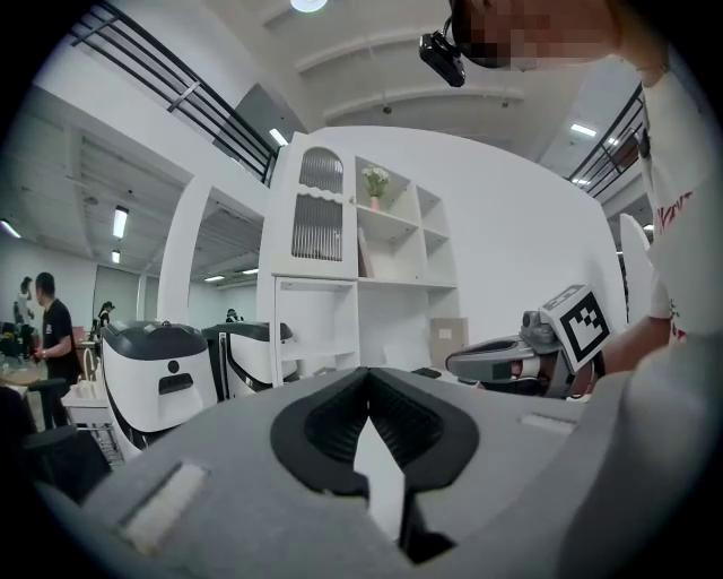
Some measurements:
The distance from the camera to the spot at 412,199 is 91.4 centimetres.
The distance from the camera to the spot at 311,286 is 61.0 centimetres.
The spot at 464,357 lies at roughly 16.0 centimetres from the camera.
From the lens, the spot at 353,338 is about 59.7 centimetres away.
